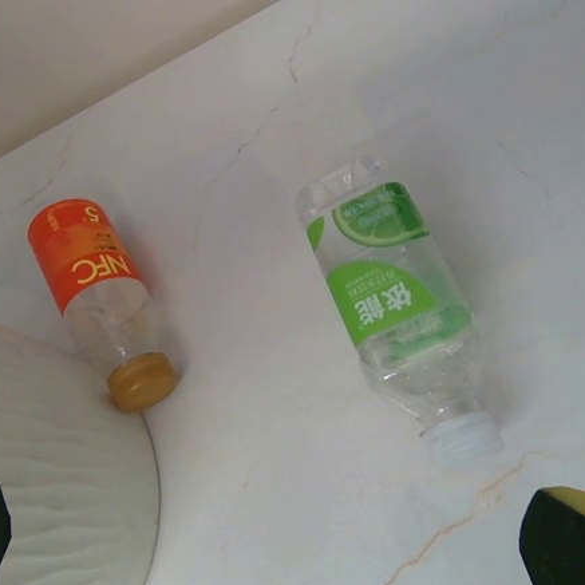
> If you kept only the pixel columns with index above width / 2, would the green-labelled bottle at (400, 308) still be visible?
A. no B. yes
B
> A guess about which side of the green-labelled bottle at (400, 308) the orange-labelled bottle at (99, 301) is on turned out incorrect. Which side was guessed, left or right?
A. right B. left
A
